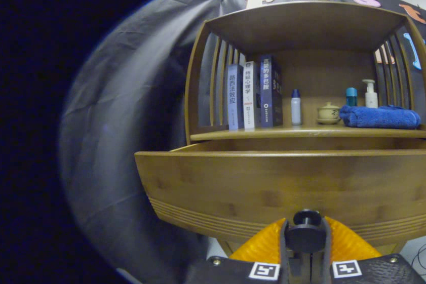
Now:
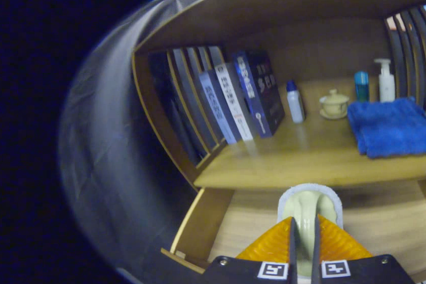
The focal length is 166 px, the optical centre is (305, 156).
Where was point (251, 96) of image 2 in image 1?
[265, 88]
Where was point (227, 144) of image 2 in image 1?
[228, 127]
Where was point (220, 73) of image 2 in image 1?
[246, 67]
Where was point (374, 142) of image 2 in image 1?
[361, 112]
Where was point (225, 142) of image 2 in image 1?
[227, 125]
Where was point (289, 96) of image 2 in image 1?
[293, 100]
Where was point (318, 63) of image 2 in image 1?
[318, 83]
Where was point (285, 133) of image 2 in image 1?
[283, 127]
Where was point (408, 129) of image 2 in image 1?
[387, 109]
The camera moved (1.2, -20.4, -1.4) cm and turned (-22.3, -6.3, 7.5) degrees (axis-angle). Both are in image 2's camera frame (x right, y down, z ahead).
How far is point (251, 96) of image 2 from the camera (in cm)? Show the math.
In image 1: (265, 88)
Lens distortion: too large to triangulate
Depth ≈ 34.6 cm
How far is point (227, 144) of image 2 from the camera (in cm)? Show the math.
In image 1: (228, 127)
Lens distortion: too large to triangulate
Depth ≈ 44.1 cm
